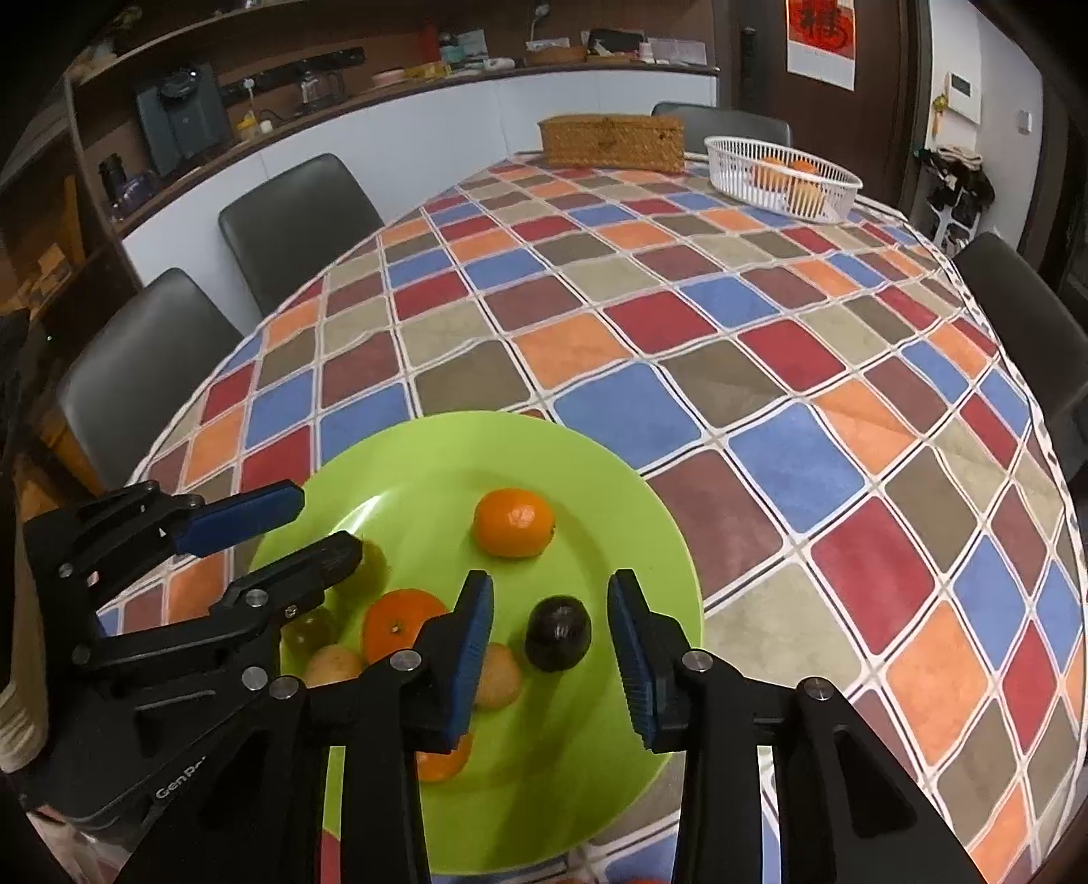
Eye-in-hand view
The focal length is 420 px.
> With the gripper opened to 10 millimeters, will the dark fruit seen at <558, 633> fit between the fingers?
No
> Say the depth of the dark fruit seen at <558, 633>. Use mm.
143 millimeters
